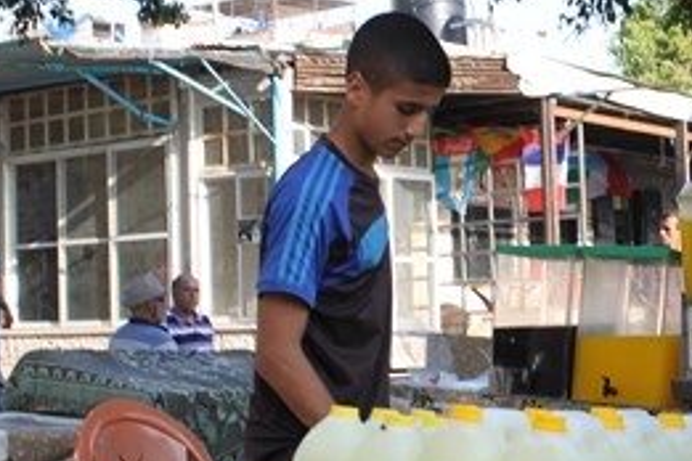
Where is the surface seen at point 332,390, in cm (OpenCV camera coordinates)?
(-3, 37, 292)

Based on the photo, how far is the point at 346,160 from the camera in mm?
2934

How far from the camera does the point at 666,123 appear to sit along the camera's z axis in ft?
57.4

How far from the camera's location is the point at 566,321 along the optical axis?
176 inches

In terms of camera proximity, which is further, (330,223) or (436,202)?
(436,202)

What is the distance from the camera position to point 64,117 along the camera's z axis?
57.3 feet

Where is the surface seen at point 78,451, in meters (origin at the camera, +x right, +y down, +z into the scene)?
(-0.86, 0.72, 4.31)

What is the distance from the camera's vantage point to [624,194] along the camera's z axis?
19.3 meters

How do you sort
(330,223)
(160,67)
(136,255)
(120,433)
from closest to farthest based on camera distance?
(330,223), (120,433), (160,67), (136,255)

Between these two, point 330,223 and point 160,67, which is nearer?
point 330,223

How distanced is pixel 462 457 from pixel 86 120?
15392 millimetres

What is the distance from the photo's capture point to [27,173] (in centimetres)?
1810

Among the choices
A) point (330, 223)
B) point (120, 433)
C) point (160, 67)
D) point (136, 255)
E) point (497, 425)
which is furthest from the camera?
point (136, 255)

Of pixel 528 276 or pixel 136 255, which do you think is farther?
pixel 136 255

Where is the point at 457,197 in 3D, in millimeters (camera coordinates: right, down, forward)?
(1456, -433, 16609)

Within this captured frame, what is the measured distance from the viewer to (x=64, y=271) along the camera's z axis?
17.7m

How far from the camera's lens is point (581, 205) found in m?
16.4

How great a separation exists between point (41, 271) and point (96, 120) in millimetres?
2451

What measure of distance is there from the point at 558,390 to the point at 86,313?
13776mm

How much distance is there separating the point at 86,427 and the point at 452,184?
12.6 metres

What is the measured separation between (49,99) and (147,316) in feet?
34.9

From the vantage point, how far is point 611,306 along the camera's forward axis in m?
4.45

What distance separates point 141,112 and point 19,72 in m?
1.72
